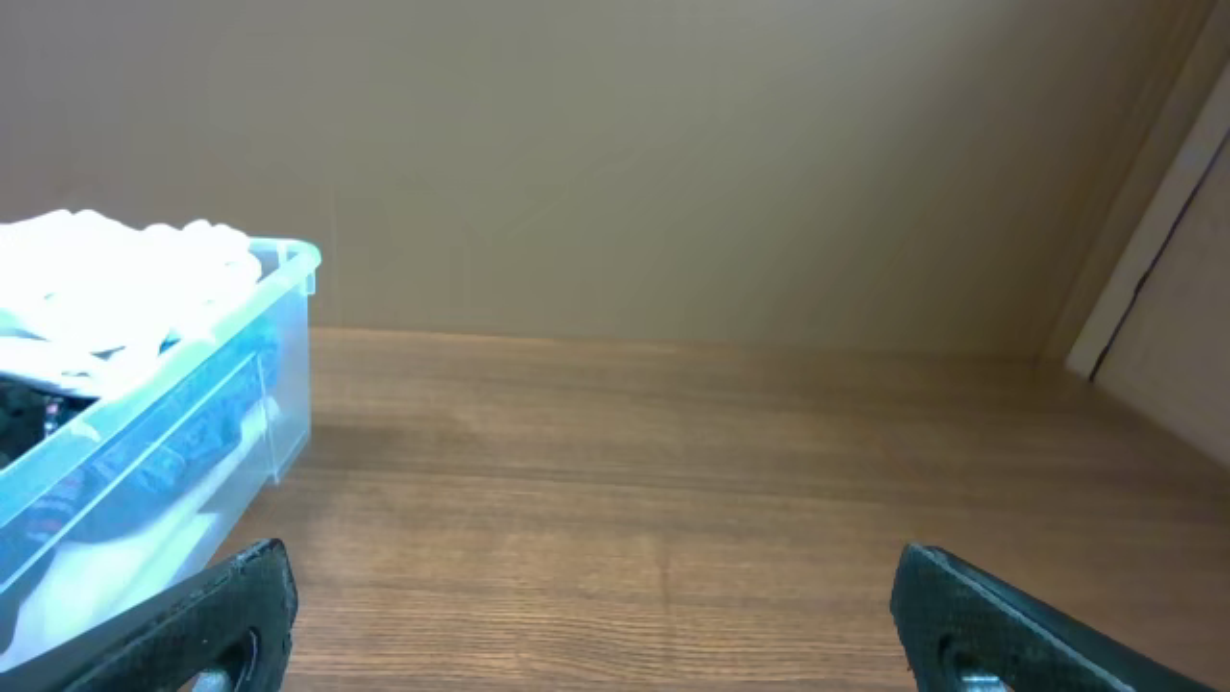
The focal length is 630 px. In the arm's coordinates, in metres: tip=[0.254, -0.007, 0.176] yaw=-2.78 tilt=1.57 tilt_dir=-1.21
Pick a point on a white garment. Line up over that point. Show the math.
White garment: pixel (112, 289)
Spot straight below the gripper: below the picture
Error right in the picture ≈ -0.254 m
Error up in the picture ≈ 0.228 m
Picture right, in the arm's axes = (cos(yaw), sin(yaw)) = (cos(-2.78), sin(-2.78)) = (-0.935, -0.354)
Picture up, in the arm's axes = (-sin(yaw), cos(yaw)) = (0.354, -0.935)
Move = error right × picture right + error up × picture up = -0.254 × (-0.935, -0.354) + 0.228 × (0.354, -0.935) = (0.318, -0.123) m
Goal = tip + move = (0.254, -0.007) + (0.318, -0.123) = (0.572, -0.130) m
Length of the move = √(0.318² + (-0.123)²) = 0.341 m
Lined up to begin with (within 0.02 m)? 0.341 ≥ 0.02, so no
